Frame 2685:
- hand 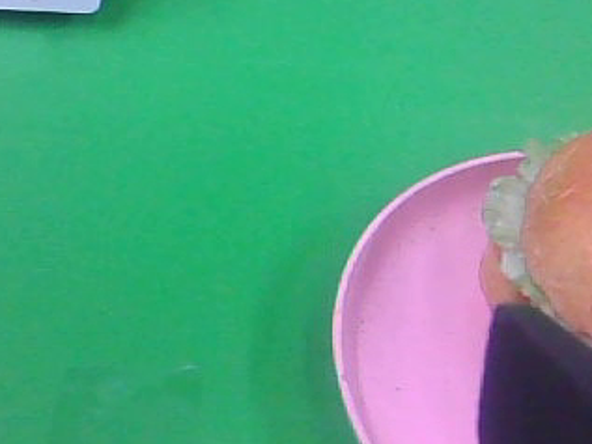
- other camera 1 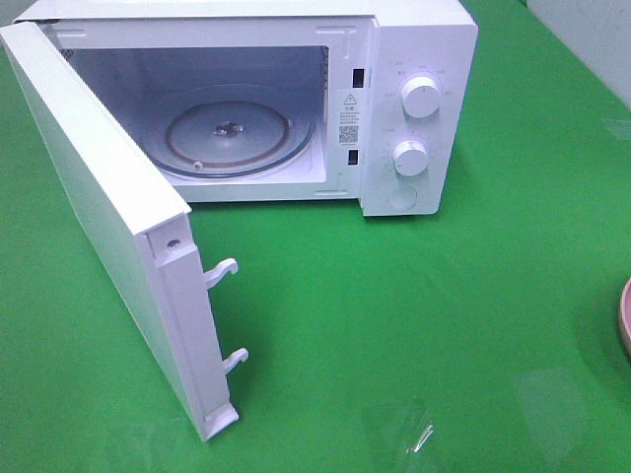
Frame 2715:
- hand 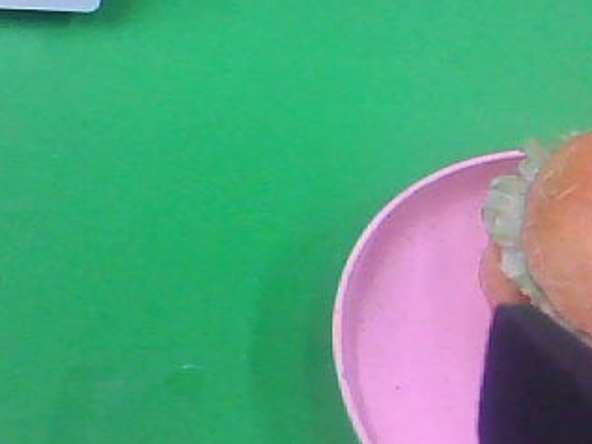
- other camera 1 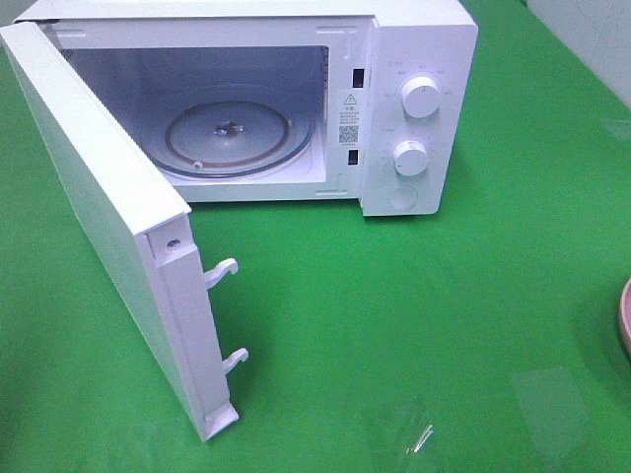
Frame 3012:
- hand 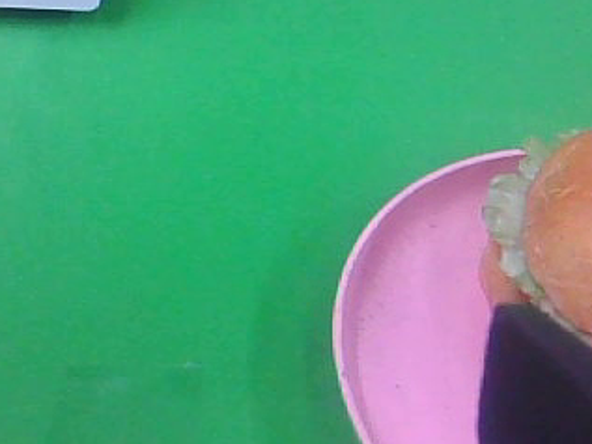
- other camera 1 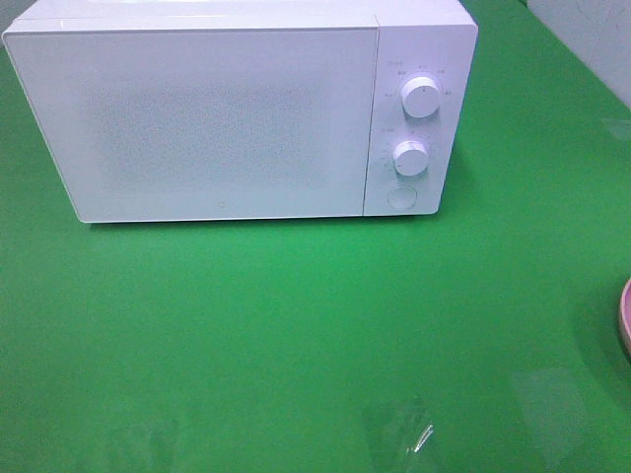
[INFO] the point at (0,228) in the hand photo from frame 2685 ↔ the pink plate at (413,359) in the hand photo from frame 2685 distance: 19.5 cm.
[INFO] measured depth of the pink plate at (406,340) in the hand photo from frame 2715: 39.9 cm.
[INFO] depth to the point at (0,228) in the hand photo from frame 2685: 43.0 cm.
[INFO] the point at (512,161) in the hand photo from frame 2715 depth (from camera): 43.0 cm.
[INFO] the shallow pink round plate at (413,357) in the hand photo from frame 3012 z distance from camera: 39.5 cm.
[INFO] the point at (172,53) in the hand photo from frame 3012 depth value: 50.3 cm.
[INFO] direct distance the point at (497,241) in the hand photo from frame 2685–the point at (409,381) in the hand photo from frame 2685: 6.7 cm.
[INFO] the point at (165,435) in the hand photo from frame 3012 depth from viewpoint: 37.7 cm.
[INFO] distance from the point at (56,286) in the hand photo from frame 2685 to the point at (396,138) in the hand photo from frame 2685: 18.3 cm.
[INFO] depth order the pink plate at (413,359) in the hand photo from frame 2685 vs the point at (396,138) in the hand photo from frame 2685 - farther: The point at (396,138) in the hand photo from frame 2685.
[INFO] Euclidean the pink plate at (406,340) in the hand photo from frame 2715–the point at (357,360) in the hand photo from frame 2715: 2.3 cm.
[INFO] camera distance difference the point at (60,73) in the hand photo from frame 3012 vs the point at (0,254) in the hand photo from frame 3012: 6.9 cm.
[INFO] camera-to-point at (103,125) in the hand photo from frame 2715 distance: 47.0 cm.
